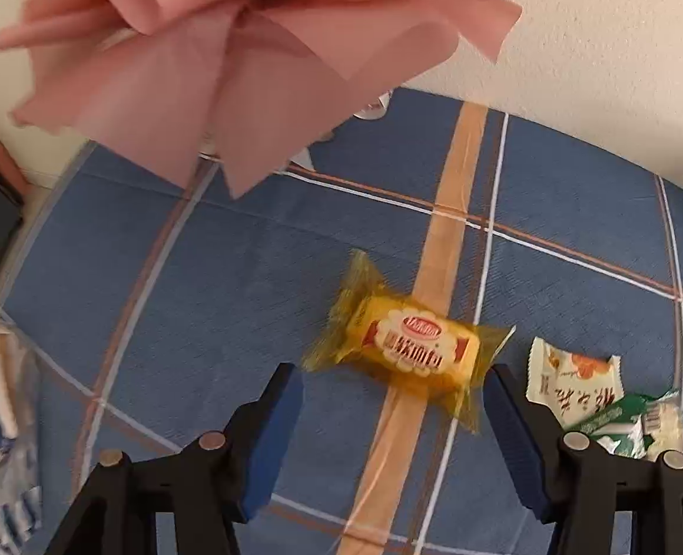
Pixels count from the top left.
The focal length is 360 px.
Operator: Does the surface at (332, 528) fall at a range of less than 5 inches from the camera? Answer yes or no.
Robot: no
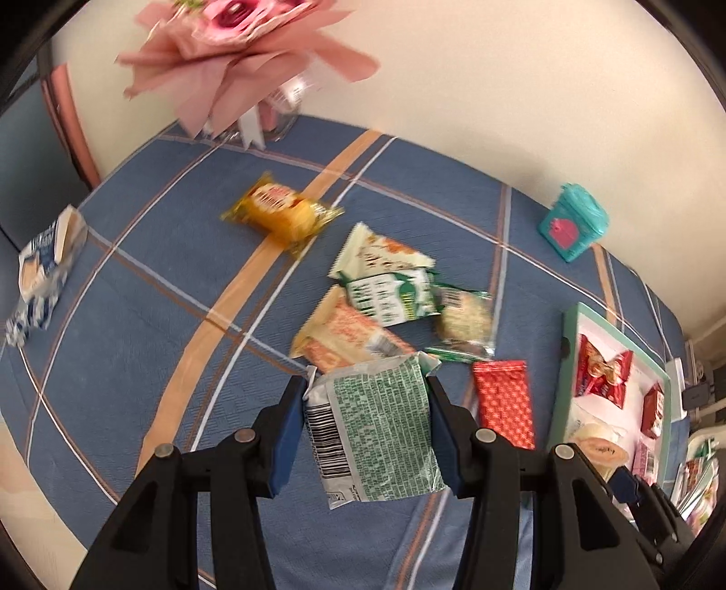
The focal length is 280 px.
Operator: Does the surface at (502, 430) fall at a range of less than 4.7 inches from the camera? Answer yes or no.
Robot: no
